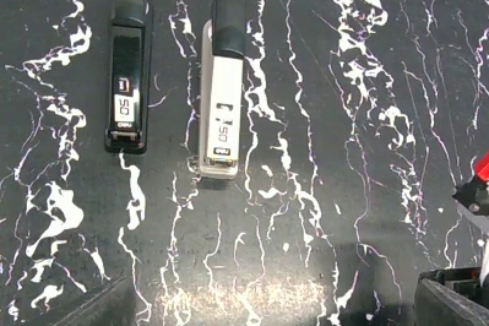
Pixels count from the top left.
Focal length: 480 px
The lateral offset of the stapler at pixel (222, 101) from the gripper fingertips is 0.044 metres left.
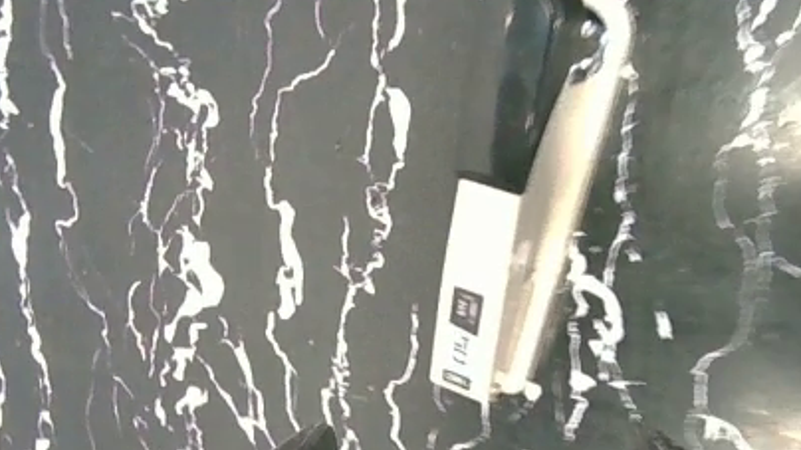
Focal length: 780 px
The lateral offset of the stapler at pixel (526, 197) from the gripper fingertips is 0.014 metres right.
